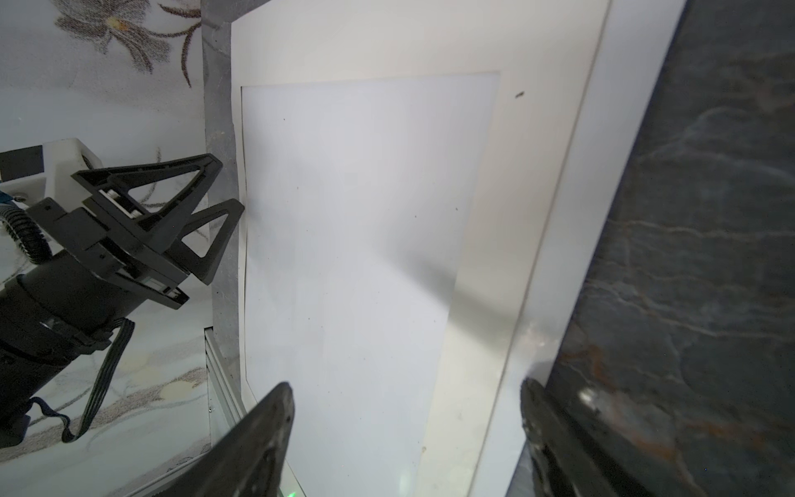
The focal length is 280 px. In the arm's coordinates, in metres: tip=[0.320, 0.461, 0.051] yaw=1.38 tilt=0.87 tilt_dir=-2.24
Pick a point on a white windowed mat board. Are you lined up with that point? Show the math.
White windowed mat board: at (523, 47)
Spot straight below the gripper: (459, 362)
Offset right in the image ≈ 0.025 m
Offset up in the image ≈ 0.105 m
Image right, in the arm's axes = (cos(yaw), sin(yaw)) = (cos(1.38), sin(1.38)) = (0.190, 0.982)
Image up, in the arm's axes = (-sin(yaw), cos(yaw)) = (-0.982, 0.190)
Move = offset right × image right + offset up × image up = 0.025 × (0.190, 0.982) + 0.105 × (-0.982, 0.190) = (-0.098, 0.044) m
Target = tip + move = (0.320, 0.461) + (-0.098, 0.044) = (0.222, 0.505) m
Distance to move = √((-0.098)² + 0.044²) = 0.107 m
Lined up (within 0.02 m)? 0.107 ≥ 0.02, so no
